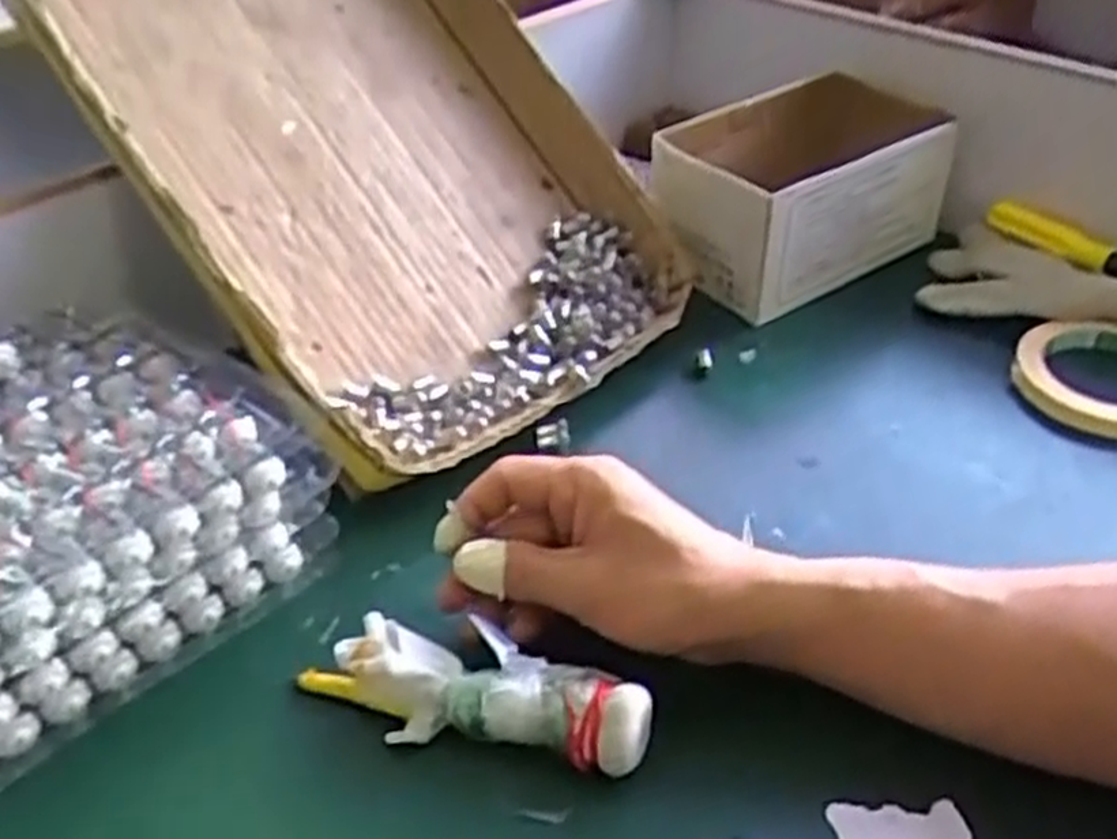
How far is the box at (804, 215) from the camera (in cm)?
74.8
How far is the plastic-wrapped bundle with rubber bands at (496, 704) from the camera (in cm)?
44.3
